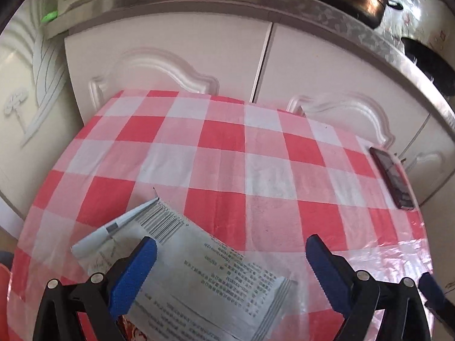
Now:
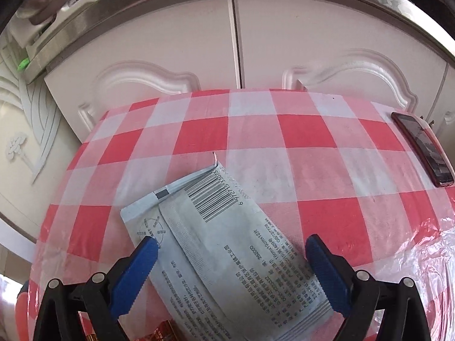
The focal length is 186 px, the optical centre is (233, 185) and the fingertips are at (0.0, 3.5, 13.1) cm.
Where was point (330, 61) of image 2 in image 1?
[332, 97]
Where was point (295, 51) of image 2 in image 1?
[306, 83]
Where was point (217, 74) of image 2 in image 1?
[236, 84]
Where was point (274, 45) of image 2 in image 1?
[291, 74]
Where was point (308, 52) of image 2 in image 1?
[316, 86]
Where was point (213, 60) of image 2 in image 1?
[238, 72]
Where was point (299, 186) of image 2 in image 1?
[299, 189]
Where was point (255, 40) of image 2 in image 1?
[277, 66]
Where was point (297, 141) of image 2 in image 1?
[298, 156]
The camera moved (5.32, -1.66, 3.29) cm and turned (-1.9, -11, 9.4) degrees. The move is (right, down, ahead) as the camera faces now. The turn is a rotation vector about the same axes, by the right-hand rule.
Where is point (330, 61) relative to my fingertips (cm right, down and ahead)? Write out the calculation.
Match in image 1: (332, 97)
Lens distortion: too large to triangulate
Estimated depth ≈ 19.3 cm
Right of the camera ≈ 13.9 cm
Down from the camera ≈ -17.7 cm
From the fingertips = (right, down, depth) - fingertips = (13.9, -17.7, 19.3) - (0.0, 3.5, 13.1) = (13.9, -21.2, 6.2) cm
If I closed now, would that point be between the fingertips? no
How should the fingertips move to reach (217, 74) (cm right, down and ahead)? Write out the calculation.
Match in image 1: (236, 84)
Lens distortion: large, but it mostly cancels out here
Corrected for the turn = (236, 84) rotated by (1.9, 11, -9.4) degrees = (255, 72)
Disparity in x = 255 - 217 = 38 px
Pixels from centre = 255 - 233 = 22 px
Depth = (focal length · move right - pixels from centre · move ahead) / disparity = (186 · 5.32 - 22 · 3.29) / 38 = (989.52 - 72.38) / 38 = 917.14 / 38 = 24.1 cm
Right of the camera ≈ -2.3 cm
Down from the camera ≈ -16.6 cm
From the fingertips = (right, down, depth) - fingertips = (-2.3, -16.6, 24.1) - (0.0, 3.5, 13.1) = (-2.3, -20.1, 11.0) cm
If I closed now, would that point be between the fingertips? no
